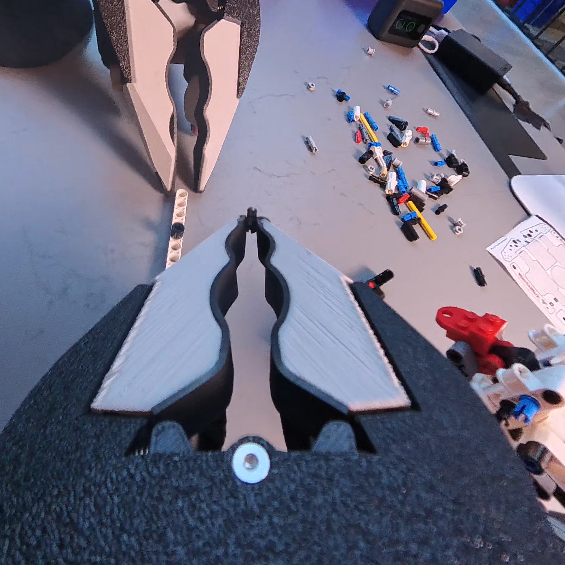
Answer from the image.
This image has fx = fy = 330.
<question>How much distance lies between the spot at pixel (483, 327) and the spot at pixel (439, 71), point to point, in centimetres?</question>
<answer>Somewhere around 47.9 cm.</answer>
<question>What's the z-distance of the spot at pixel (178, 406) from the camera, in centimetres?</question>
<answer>Estimated at 6.6 cm.</answer>
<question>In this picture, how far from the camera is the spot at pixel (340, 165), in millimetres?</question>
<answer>About 289 mm.</answer>
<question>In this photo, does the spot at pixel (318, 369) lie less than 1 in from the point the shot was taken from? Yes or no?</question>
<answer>no</answer>
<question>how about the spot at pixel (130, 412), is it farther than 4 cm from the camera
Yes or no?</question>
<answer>yes</answer>
